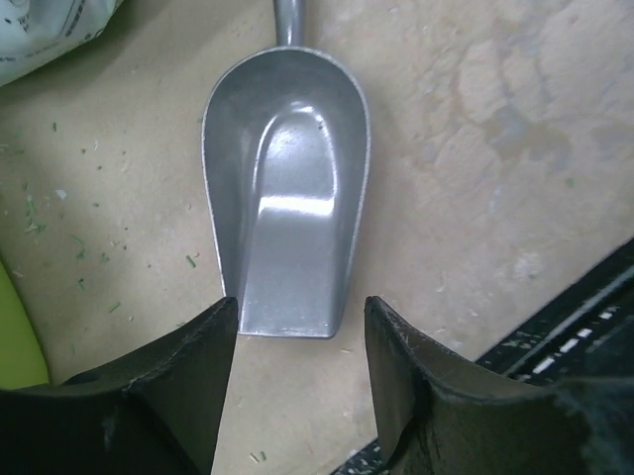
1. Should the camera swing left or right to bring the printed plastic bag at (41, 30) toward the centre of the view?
left
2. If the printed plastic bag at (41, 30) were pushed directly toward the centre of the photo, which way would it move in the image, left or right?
right
